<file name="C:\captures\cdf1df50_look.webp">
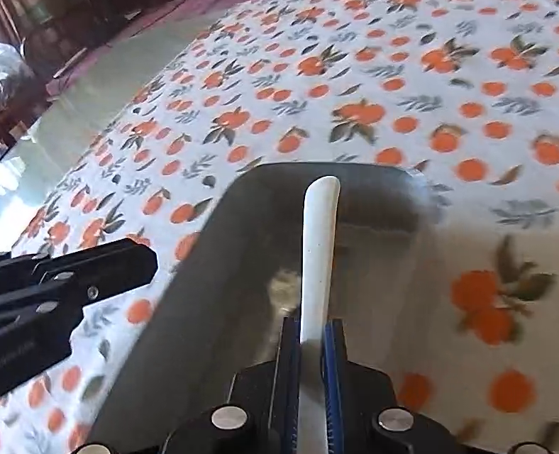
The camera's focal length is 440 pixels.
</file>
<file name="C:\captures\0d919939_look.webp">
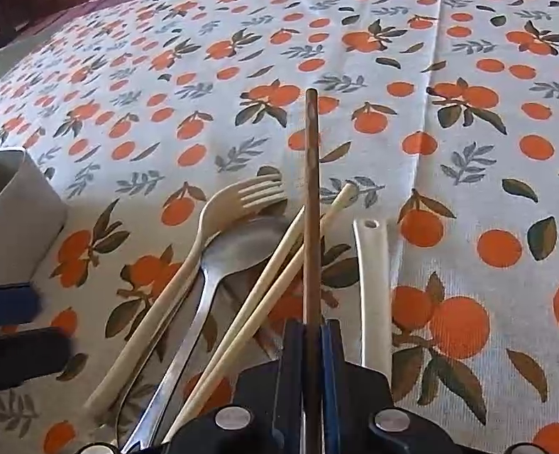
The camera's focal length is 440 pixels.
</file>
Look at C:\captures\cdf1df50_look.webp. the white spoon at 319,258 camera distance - 13.9 cm.
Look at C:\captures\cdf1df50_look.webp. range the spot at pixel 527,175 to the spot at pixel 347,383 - 22.0 cm.
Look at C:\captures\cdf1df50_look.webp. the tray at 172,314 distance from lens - 22.7 cm.
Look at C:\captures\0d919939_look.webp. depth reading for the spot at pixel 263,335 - 18.3 cm.
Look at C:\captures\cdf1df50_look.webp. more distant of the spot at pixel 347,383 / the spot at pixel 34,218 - The spot at pixel 34,218.
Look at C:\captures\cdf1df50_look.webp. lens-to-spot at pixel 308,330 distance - 12.4 cm.
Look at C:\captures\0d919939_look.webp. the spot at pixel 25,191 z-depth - 24.0 cm.
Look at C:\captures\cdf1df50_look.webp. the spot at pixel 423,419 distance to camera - 7.6 cm.
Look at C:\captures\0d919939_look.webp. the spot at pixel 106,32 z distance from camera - 58.0 cm.
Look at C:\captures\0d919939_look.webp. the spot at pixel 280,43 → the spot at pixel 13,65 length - 59.3 cm.
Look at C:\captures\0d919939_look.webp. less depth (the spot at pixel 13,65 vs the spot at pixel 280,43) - The spot at pixel 280,43.
